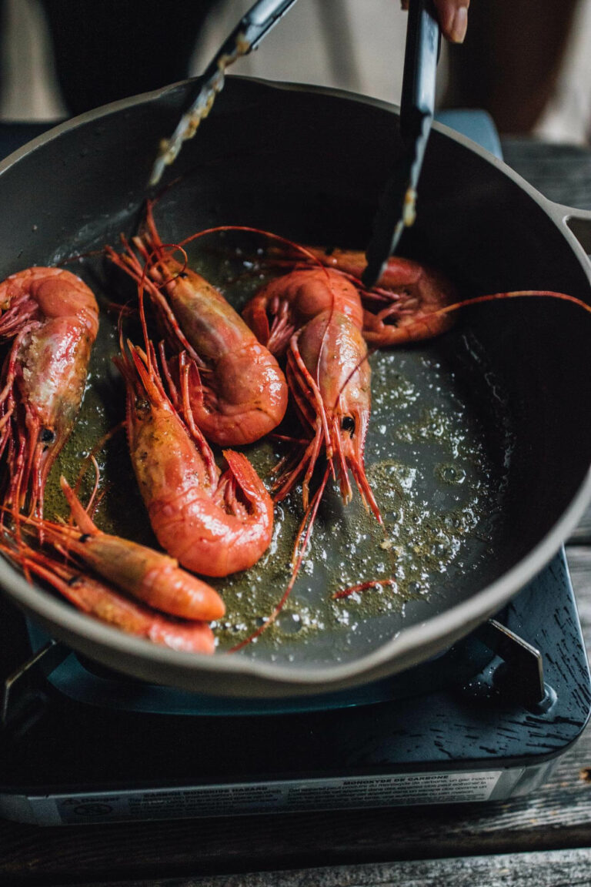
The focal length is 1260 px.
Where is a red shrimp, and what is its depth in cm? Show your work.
Pixel: (320, 371)
Edges: (300, 269), (345, 500)
Span in the image = sqrt((345 - 300)**2 + (500 - 269)**2) = 235 px
Physical span ~ 10.7 cm
Depth = focal length * physical span / span in the image = 1260 * 10.7 / 235 = 57.4 cm
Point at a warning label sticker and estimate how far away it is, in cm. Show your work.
Pixel: (270, 798)
Edges: (33, 809), (497, 781)
Span in the image = sqrt((497 - 33)**2 + (809 - 781)**2) = 465 px
Physical span ~ 18.4 cm
Depth = focal length * physical span / span in the image = 1260 * 18.4 / 465 = 49.9 cm
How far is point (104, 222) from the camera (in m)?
0.620
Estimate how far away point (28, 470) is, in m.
0.545
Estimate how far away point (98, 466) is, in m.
0.559
